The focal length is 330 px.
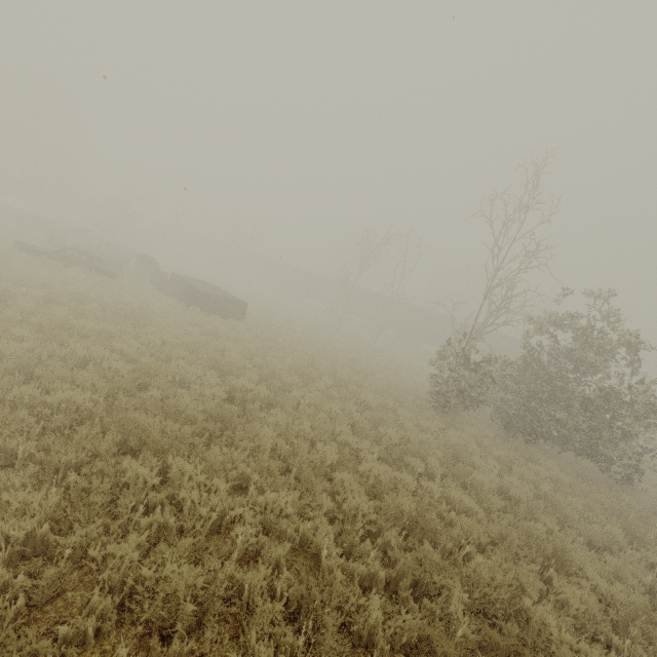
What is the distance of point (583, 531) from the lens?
797 centimetres

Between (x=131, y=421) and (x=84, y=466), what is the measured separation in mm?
979

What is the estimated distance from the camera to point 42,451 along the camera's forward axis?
507 centimetres

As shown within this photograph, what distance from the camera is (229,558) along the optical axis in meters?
4.11

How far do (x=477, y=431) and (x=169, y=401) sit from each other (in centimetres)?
1146

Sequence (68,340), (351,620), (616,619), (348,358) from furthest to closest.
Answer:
(348,358), (68,340), (616,619), (351,620)

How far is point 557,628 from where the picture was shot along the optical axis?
4.44 metres

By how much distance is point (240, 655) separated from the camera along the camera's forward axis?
3146 mm

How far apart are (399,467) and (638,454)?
10614 millimetres

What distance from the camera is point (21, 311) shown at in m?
9.44

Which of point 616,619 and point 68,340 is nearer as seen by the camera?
point 616,619

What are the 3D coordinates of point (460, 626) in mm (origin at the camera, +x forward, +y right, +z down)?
(4289, 1722, 3894)

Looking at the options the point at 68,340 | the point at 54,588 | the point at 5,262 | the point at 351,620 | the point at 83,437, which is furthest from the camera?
the point at 5,262

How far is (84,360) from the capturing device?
804 centimetres

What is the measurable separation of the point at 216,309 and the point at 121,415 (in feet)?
43.8

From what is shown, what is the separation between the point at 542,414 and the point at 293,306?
104 ft

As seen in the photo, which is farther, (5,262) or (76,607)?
(5,262)

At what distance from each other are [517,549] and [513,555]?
0.29 metres

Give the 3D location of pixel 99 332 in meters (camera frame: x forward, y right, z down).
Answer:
(9.69, -6.77, 0.11)

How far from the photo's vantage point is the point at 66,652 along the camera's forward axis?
281 cm

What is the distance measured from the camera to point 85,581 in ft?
11.6

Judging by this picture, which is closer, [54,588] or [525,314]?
[54,588]

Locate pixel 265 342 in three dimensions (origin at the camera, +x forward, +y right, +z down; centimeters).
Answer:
(1573, -302, 66)
